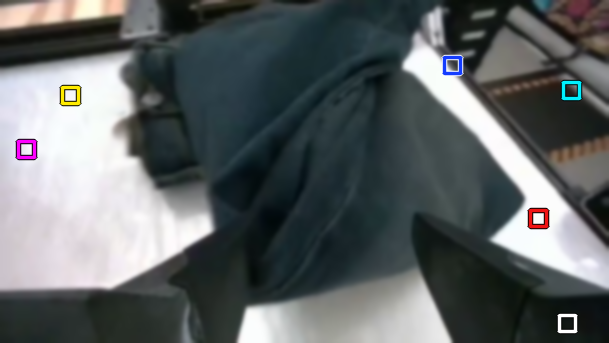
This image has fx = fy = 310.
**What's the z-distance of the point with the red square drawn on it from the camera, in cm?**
~31.6 cm

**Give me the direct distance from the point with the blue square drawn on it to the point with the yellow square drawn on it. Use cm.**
~53.2 cm

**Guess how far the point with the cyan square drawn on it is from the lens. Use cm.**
~171.4 cm

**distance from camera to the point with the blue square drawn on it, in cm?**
~44.8 cm

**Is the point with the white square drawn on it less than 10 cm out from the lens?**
yes

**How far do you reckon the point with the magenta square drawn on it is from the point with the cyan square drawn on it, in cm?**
~231.0 cm

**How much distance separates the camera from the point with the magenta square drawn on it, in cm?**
~35.2 cm

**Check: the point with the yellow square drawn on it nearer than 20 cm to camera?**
no

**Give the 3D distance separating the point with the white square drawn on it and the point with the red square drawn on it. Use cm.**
~33.2 cm

